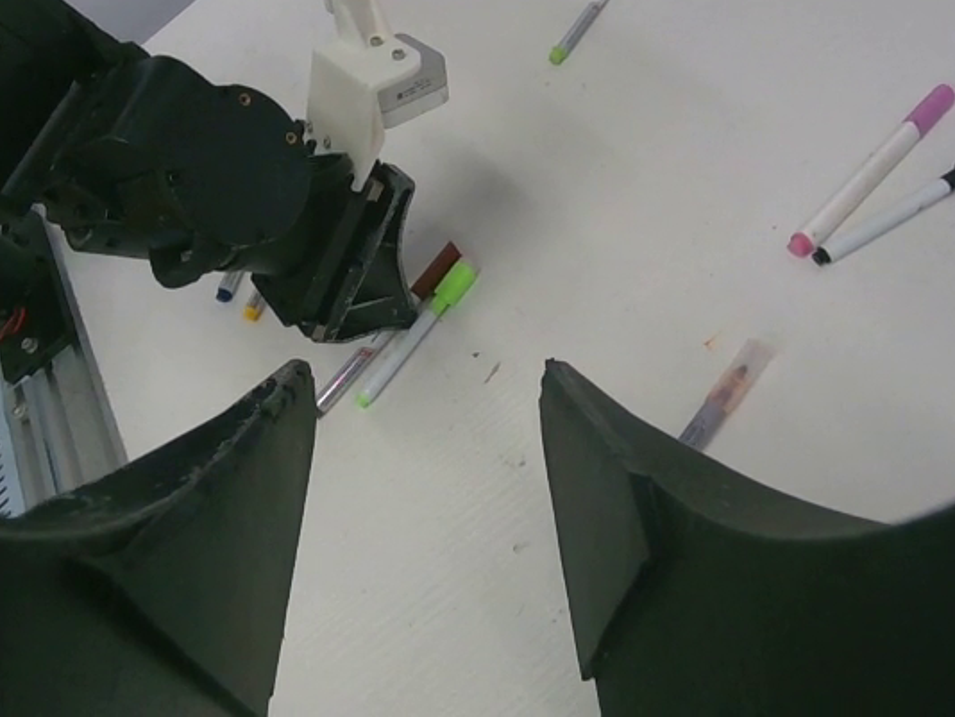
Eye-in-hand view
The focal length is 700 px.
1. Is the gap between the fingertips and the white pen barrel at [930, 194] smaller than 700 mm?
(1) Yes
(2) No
(1)
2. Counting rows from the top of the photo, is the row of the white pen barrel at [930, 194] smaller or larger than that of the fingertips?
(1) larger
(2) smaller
(2)
